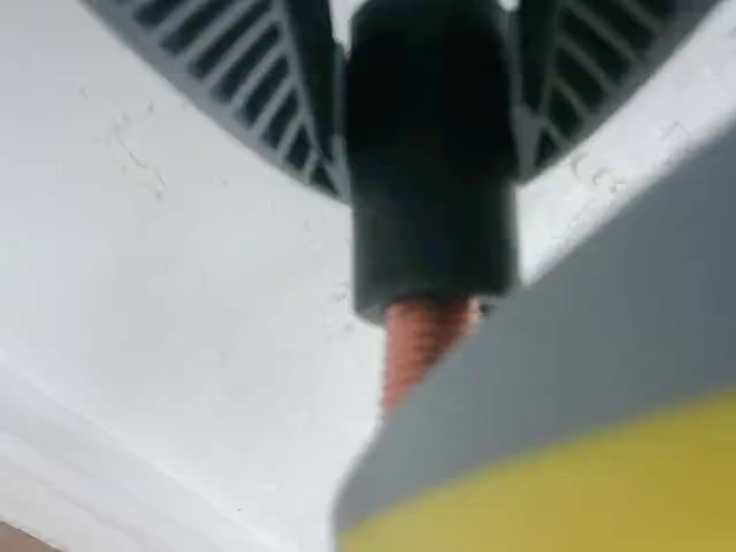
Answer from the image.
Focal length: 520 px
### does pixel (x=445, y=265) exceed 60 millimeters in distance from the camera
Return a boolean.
true

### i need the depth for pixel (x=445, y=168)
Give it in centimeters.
That's 10 centimeters.

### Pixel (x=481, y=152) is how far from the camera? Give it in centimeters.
Looks like 10 centimeters.

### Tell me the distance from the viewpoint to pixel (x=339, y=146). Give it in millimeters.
About 115 millimeters.

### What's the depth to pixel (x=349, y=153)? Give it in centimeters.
Looks like 12 centimeters.

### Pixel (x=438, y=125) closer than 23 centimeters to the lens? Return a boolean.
true

